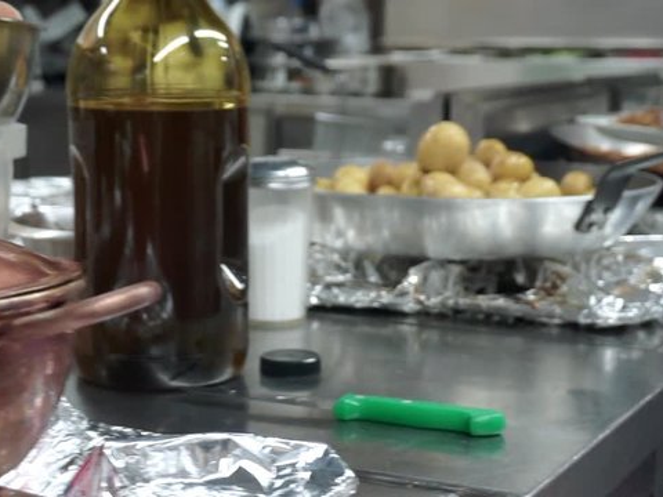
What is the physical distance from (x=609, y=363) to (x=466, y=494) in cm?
29

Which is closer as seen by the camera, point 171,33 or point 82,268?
point 82,268

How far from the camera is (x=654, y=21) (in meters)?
3.15

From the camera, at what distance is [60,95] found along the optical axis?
2588 millimetres

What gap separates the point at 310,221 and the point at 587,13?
242 centimetres

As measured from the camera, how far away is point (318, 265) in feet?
3.41

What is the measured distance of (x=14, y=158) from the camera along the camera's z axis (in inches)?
31.7

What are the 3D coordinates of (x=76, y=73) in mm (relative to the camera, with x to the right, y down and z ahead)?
(-149, -102, 741)

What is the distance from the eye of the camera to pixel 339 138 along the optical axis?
2.23 metres

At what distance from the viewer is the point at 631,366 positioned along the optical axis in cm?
82

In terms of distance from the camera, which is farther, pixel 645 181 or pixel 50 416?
pixel 645 181

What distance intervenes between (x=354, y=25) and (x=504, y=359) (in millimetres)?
2509

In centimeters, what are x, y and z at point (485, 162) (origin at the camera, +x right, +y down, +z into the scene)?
(13, -7, 108)

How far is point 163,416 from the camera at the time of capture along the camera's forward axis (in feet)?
2.26

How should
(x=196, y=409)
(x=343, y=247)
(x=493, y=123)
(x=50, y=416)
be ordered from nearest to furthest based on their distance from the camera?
(x=50, y=416) < (x=196, y=409) < (x=343, y=247) < (x=493, y=123)

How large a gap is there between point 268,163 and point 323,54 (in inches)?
89.6

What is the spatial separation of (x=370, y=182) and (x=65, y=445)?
52 cm

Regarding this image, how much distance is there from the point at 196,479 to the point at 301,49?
101 inches

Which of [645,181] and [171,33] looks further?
[645,181]

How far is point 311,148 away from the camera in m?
2.47

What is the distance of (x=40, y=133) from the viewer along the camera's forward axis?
2.50 meters

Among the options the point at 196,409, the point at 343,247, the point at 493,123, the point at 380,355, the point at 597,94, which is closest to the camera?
the point at 196,409

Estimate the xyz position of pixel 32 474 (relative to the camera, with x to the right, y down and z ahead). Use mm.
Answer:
(-131, 99, 554)
